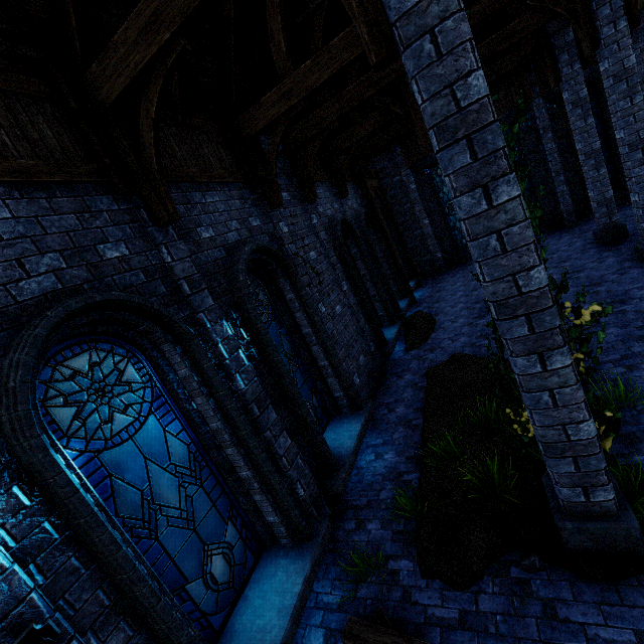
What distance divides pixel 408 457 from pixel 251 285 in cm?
440

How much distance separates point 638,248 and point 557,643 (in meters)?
10.0

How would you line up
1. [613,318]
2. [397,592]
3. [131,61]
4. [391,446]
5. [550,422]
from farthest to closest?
1. [613,318]
2. [391,446]
3. [397,592]
4. [131,61]
5. [550,422]

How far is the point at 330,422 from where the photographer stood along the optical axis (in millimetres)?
7055

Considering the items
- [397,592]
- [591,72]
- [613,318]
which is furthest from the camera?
[591,72]

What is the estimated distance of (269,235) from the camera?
21.2ft

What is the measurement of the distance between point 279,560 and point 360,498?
5.88ft

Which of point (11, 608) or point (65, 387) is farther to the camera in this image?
point (65, 387)

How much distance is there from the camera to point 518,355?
3027 millimetres

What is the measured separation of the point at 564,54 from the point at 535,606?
1386 centimetres

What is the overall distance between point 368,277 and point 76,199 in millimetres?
8648

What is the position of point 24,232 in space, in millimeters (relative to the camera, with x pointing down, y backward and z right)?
(-810, -2928, -2704)

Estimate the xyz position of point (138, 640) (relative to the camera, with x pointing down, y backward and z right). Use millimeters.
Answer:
(2716, -2746, -1566)

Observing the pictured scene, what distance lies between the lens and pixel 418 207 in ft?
56.2

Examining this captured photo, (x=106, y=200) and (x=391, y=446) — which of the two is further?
(x=391, y=446)

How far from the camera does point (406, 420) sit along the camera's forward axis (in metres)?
7.12

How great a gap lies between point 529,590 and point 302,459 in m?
3.14

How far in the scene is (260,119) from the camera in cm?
602

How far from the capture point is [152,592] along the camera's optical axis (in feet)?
8.84

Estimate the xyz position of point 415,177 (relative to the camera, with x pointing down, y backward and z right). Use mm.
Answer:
(-7574, -16891, 4882)

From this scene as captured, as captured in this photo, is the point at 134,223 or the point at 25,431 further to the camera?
the point at 134,223

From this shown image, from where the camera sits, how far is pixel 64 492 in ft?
7.98

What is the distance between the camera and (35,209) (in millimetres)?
3059
